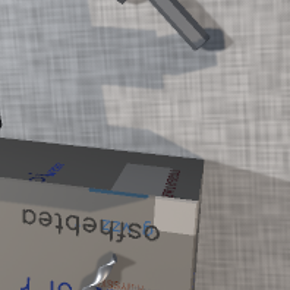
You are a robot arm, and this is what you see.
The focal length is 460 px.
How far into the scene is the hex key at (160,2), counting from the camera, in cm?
~19.2 centimeters

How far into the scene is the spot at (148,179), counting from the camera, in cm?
~19.3 centimeters

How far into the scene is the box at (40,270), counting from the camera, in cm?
~19.6 centimeters

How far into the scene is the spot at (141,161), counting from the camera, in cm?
~21.2 centimeters

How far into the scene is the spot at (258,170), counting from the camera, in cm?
~21.7 centimeters

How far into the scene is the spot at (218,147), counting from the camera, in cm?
~21.6 centimeters

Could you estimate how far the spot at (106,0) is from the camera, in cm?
~20.4 centimeters

